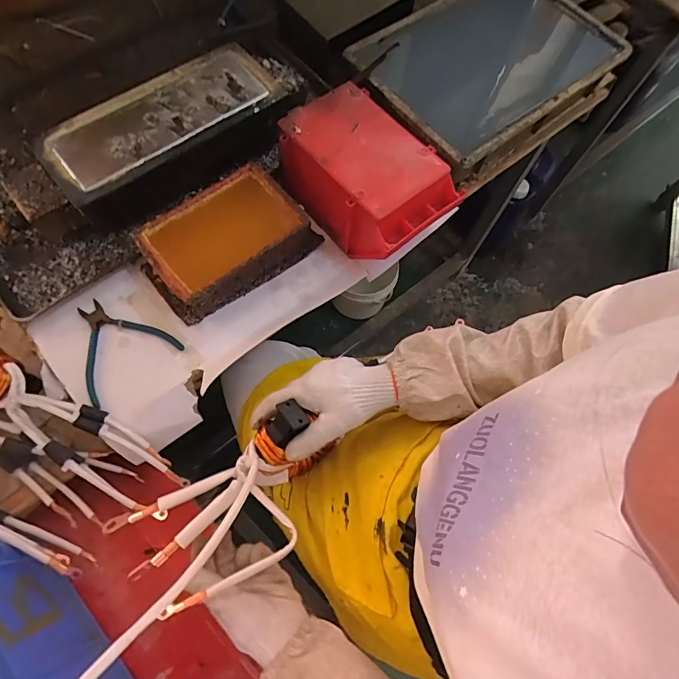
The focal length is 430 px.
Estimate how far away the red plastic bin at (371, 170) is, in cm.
61.2
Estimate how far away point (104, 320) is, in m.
0.57
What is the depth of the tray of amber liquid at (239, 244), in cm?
59.9
